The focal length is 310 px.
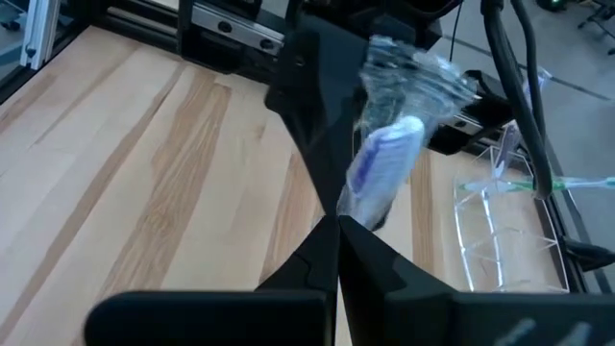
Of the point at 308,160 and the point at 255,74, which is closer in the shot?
the point at 308,160

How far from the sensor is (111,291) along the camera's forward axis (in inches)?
10.76

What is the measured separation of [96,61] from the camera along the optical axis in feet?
1.328

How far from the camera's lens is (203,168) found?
365 millimetres

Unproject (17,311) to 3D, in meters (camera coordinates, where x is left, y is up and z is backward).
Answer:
(0.232, -0.110, -0.248)

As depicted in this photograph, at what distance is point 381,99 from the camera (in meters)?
0.148

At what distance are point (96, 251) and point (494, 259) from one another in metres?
0.465

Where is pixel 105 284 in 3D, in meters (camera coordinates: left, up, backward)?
(0.181, -0.098, -0.275)

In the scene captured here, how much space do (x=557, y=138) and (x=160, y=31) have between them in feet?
9.573

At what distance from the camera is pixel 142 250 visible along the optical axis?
0.299 metres

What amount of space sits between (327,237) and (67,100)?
413 millimetres

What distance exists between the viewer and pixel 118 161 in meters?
0.340

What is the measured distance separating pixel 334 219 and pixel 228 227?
0.848 ft

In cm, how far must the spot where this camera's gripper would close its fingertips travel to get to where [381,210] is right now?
2.7

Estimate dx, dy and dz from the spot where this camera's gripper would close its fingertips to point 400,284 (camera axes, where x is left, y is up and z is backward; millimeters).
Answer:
(-7, -3, 49)

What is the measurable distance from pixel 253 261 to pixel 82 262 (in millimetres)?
154

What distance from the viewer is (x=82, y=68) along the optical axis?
1.286 feet

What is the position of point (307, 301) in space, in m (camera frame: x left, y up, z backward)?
(0.000, -0.014, -0.035)

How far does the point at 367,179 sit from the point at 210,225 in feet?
0.820

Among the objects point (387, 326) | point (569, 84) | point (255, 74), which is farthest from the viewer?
point (569, 84)

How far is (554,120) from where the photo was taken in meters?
2.545

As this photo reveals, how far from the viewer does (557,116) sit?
2.599 meters

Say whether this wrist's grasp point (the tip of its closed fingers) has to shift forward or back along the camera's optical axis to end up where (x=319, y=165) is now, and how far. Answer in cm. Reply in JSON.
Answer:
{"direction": "forward", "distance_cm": 2.5}

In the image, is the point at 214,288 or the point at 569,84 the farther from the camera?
the point at 569,84

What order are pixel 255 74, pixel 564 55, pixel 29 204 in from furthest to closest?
pixel 564 55
pixel 255 74
pixel 29 204

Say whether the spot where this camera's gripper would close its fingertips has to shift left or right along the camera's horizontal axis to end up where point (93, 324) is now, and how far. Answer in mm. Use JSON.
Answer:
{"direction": "left", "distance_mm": 35}

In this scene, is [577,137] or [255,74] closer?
[255,74]
